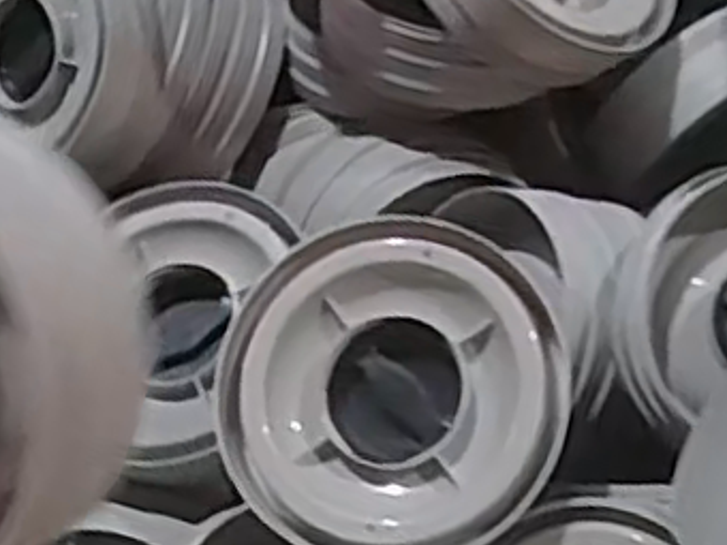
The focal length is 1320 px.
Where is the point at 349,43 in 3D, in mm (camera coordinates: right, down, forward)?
(-7, -130, 755)

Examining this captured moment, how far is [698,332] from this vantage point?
650mm

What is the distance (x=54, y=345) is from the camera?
0.408 m

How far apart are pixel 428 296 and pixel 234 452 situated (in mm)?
114

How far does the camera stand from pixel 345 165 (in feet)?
2.602

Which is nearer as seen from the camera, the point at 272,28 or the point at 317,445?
the point at 317,445

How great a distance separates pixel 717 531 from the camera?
0.553 metres

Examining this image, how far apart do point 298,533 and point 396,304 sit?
113mm

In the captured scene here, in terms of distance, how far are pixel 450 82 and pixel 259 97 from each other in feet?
0.478

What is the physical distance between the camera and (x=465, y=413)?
0.607 m

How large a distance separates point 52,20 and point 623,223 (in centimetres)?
35.3

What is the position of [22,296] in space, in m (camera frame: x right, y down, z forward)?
(-0.100, 0.007, 0.404)

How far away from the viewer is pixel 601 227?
70.5 centimetres

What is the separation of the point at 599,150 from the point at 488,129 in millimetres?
71

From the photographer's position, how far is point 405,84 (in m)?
0.750

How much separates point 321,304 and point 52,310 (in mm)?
233

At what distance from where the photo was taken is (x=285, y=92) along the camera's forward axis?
83.1 centimetres

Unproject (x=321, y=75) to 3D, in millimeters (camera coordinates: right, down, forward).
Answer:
(-25, -122, 825)

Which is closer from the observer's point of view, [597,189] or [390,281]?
[390,281]

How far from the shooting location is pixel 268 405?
61.9 centimetres

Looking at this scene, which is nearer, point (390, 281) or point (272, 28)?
point (390, 281)
